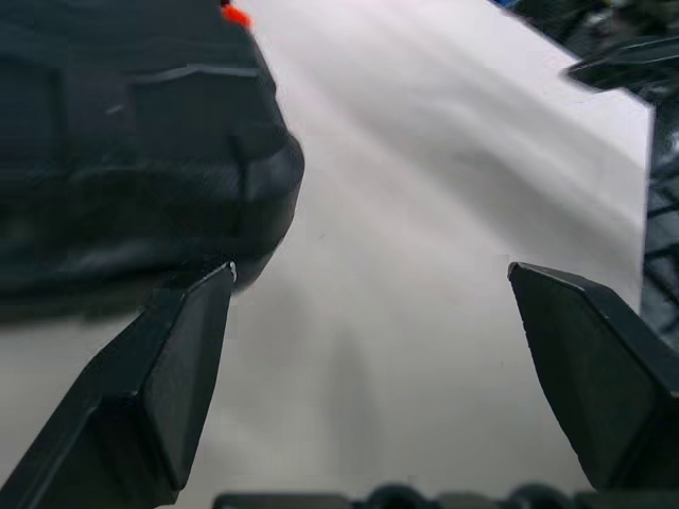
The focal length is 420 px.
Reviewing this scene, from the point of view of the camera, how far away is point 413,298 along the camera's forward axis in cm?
18.8

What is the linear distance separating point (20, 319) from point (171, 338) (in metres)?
0.079

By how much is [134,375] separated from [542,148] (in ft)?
1.194

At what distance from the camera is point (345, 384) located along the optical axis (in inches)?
5.95

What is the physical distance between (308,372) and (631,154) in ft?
1.458

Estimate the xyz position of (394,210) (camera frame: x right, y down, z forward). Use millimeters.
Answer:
(29, -24, 216)

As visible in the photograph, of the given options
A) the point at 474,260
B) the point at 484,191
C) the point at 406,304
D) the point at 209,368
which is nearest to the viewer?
the point at 209,368

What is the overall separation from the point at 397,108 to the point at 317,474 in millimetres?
231

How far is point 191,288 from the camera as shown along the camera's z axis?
78mm

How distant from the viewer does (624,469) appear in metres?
0.065

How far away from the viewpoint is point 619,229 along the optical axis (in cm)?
31.5

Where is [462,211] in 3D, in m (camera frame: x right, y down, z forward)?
(0.072, -0.026, 0.242)

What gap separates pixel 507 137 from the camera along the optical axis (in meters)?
0.331

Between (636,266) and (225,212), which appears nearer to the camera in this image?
(225,212)

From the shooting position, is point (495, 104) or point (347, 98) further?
point (495, 104)

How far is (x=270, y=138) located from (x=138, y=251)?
0.161 feet

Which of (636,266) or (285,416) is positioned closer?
(285,416)

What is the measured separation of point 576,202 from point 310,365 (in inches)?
10.39

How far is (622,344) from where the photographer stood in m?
0.065

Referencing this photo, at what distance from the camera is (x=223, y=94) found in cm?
12.9

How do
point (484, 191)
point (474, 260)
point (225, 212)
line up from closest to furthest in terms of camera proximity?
point (225, 212) < point (474, 260) < point (484, 191)

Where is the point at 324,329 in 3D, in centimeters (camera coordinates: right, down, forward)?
(-0.5, 2.8, 16.1)

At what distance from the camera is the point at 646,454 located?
2.42 inches
